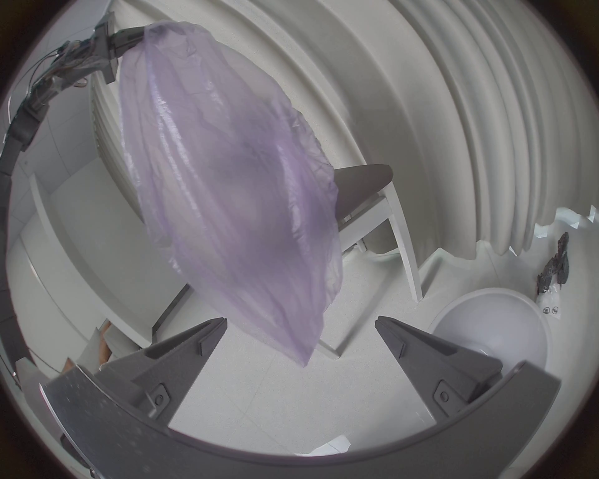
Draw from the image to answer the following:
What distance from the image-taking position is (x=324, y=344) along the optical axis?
43.2 cm

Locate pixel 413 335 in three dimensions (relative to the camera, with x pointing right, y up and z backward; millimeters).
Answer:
(53, -44, -58)

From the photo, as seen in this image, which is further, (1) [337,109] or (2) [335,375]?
(2) [335,375]

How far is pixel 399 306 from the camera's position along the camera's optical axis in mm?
465

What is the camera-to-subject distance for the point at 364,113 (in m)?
0.290

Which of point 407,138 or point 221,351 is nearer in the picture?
point 407,138

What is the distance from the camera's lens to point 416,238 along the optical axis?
1.488 ft

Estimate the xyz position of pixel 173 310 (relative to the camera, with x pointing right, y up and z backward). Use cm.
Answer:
(-195.4, -109.6, -197.5)

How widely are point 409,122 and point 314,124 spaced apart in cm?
26.8

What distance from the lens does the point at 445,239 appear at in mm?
438

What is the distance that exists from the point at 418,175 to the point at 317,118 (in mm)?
333

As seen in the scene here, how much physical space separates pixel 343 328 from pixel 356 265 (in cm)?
30.6

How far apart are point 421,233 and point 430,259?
148mm

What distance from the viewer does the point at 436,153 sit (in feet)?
0.972

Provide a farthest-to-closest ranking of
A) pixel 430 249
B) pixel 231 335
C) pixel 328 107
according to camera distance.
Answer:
pixel 231 335, pixel 430 249, pixel 328 107

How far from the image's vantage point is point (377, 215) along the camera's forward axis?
0.287m

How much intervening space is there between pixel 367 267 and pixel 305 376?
19.97 inches

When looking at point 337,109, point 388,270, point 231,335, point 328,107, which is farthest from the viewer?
point 231,335

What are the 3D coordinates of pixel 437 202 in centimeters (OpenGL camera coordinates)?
(42.2, 11.3, -39.2)

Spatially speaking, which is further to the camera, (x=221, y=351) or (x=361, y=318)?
(x=221, y=351)

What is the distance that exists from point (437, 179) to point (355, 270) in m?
0.497

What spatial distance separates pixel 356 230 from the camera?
0.948 ft

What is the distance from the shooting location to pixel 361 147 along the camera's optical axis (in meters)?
0.336
